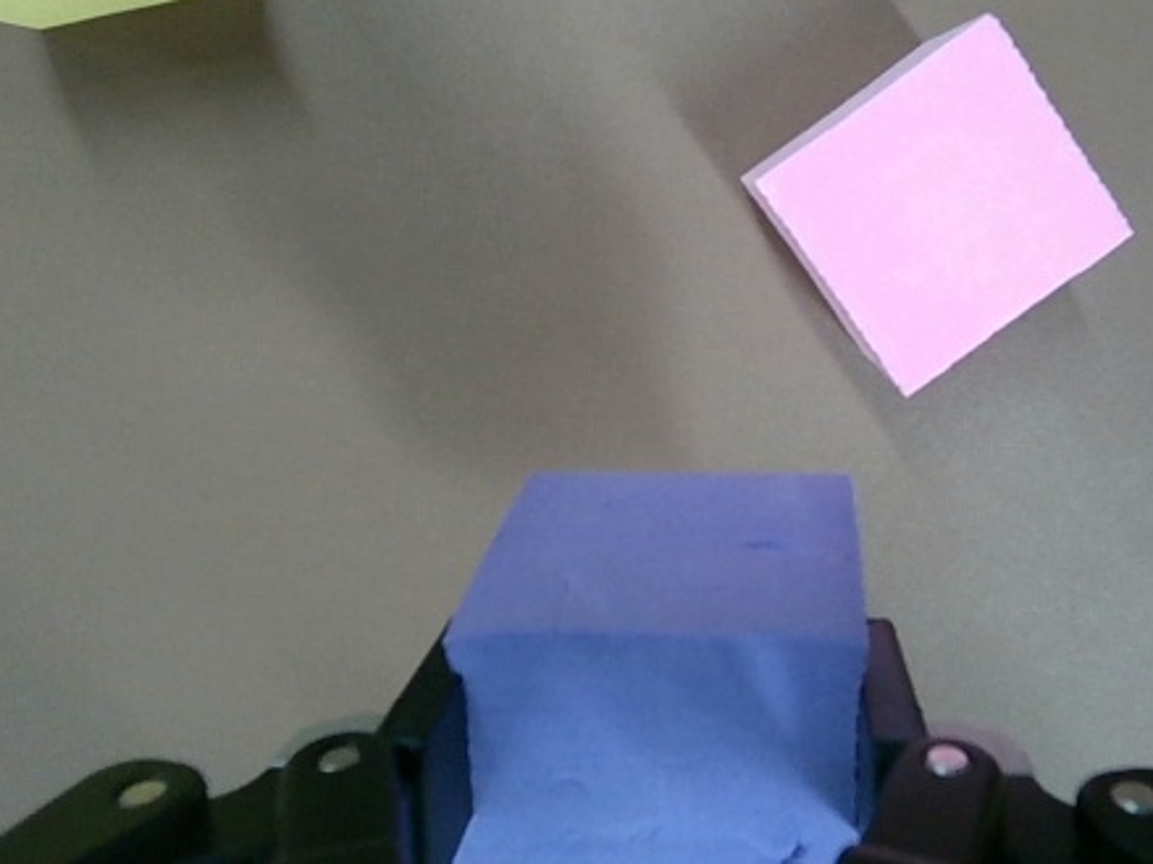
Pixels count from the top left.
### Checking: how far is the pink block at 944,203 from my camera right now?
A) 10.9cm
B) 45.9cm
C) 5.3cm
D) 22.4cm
D) 22.4cm

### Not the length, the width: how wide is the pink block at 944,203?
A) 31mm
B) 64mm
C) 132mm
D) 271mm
B) 64mm

